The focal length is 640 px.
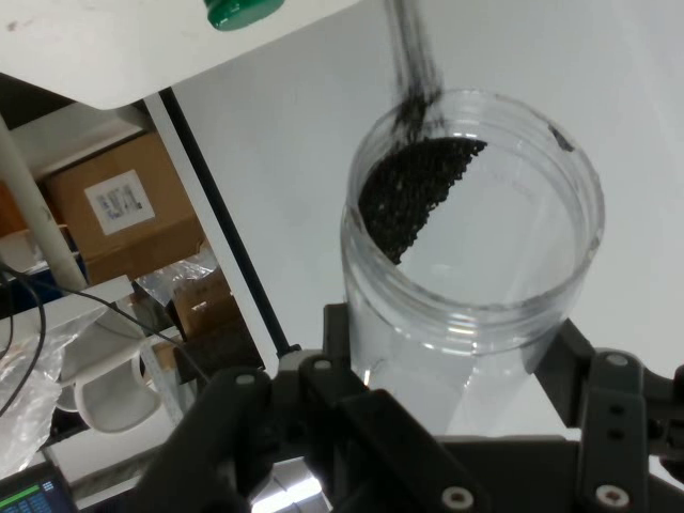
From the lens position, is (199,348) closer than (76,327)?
No

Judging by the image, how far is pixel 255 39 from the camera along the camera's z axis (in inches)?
26.35

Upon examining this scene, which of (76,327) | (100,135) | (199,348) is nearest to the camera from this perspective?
(100,135)

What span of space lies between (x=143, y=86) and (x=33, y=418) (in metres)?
1.26

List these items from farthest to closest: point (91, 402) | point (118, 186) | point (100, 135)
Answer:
point (91, 402) > point (118, 186) > point (100, 135)

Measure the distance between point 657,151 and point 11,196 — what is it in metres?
1.01

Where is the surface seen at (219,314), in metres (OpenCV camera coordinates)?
(-0.324, 0.155, 1.694)

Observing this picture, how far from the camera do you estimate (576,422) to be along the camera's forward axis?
0.16m

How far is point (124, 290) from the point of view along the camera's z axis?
3.380ft

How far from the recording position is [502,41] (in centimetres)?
92.7

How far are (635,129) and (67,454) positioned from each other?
298.6 cm

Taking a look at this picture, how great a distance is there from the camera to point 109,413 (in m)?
2.24

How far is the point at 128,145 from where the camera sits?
1.21 meters

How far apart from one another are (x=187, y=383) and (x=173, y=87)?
4.949ft

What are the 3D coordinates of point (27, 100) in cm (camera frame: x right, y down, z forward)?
(-62.5, -30.7, 129.2)

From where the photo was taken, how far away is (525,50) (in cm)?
92.7

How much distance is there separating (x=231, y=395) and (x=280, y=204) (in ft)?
3.02

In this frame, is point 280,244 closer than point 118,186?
Yes

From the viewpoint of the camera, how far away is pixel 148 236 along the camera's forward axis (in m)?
1.23

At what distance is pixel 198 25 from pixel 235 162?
0.48 meters

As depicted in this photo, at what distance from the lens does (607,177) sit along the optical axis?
3.106ft

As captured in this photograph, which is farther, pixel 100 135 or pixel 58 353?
pixel 58 353

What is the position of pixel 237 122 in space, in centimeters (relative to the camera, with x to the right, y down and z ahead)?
(-16.7, -21.2, 102.9)
